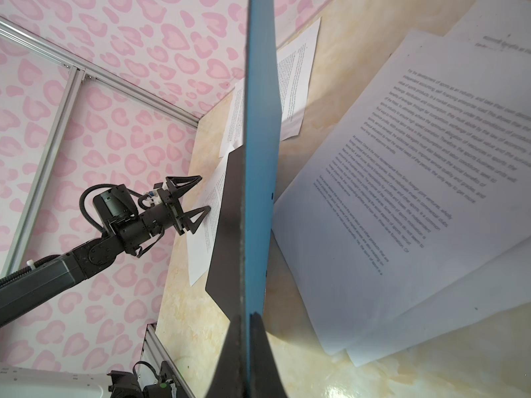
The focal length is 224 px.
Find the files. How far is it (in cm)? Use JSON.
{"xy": [410, 173], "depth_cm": 22.7}
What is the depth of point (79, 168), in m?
0.70
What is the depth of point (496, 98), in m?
0.19
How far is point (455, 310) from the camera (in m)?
0.18
